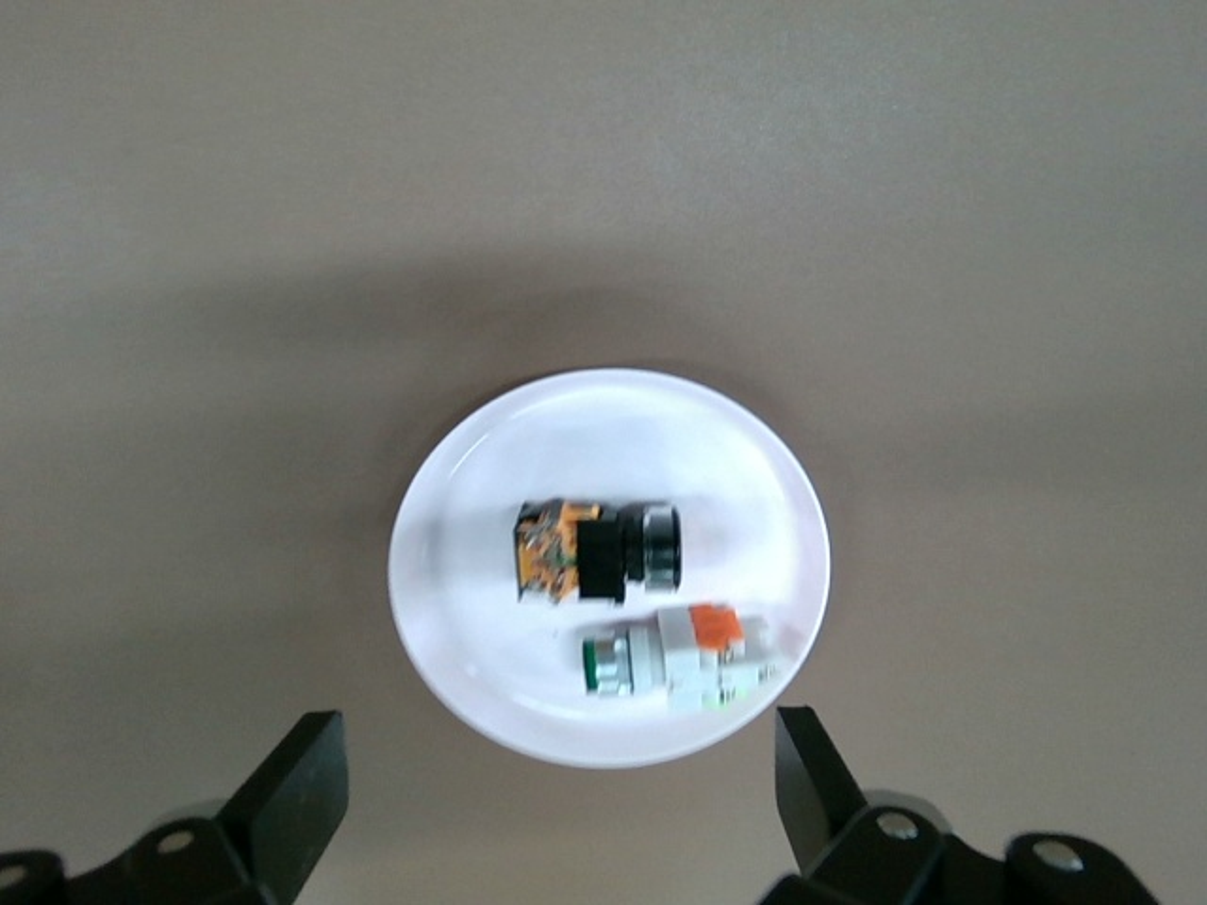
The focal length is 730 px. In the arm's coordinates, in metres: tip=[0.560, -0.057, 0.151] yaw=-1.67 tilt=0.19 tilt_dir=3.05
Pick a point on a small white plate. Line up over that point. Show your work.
Small white plate: at (625, 436)
Spot straight below the gripper: (577, 487)
Error right in the image ≈ 0.020 m
Error up in the image ≈ 0.022 m
Image right, in the arm's axes = (cos(yaw), sin(yaw)) = (cos(-1.67), sin(-1.67)) = (-0.099, -0.995)
Image up, in the arm's axes = (-sin(yaw), cos(yaw)) = (0.995, -0.099)
Move = error right × image right + error up × image up = 0.020 × (-0.099, -0.995) + 0.022 × (0.995, -0.099) = (0.020, -0.022) m
New position = tip + move = (0.560, -0.057) + (0.020, -0.022) = (0.580, -0.079) m
Length of the move = √(0.020² + (-0.022)²) = 0.030 m
Lined up to begin with (within 0.02 m)? 0.030 ≥ 0.02, so no
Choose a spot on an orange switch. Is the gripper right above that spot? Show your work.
Orange switch: at (593, 549)
Spot straight below the gripper: (577, 487)
Error right in the image ≈ 0.007 m
Error up in the image ≈ -0.016 m
Image right, in the arm's axes = (cos(yaw), sin(yaw)) = (cos(-1.67), sin(-1.67)) = (-0.099, -0.995)
Image up, in the arm's axes = (-sin(yaw), cos(yaw)) = (0.995, -0.099)
Move = error right × image right + error up × image up = 0.007 × (-0.099, -0.995) + (-0.016) × (0.995, -0.099) = (-0.017, -0.005) m
New position = tip + move = (0.560, -0.057) + (-0.017, -0.005) = (0.543, -0.062) m
Length of the move = √((-0.017)² + (-0.005)²) = 0.018 m
Lined up (within 0.02 m)? 0.018 < 0.02, so yes
